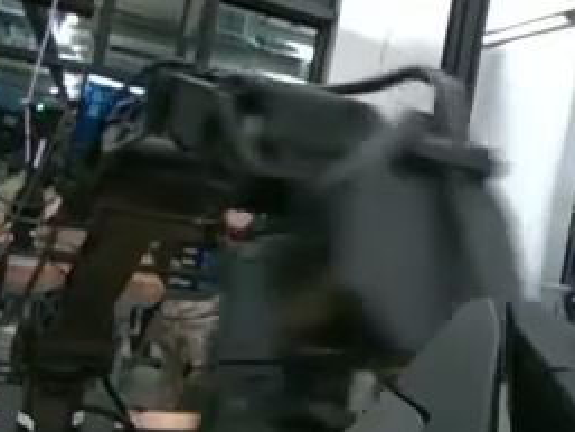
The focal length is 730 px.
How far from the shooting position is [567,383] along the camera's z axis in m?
0.072

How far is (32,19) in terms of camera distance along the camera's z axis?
397.9cm

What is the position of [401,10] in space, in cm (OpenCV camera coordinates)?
(61.7, -110.9, 385.6)

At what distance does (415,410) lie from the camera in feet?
0.227

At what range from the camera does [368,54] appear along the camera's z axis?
151.67 inches

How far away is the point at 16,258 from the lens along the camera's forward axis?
186.4 centimetres

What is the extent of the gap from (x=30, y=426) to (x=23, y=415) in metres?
0.016

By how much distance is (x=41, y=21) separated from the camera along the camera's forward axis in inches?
156.89

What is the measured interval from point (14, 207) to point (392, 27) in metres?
2.368

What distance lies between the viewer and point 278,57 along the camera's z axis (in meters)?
4.122

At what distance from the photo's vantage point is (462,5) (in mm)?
754

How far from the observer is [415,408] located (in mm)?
70

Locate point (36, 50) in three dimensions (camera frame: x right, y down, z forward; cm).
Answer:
(-122.8, -83.6, 397.1)

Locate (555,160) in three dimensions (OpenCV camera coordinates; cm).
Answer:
(137.3, -28.8, 354.3)
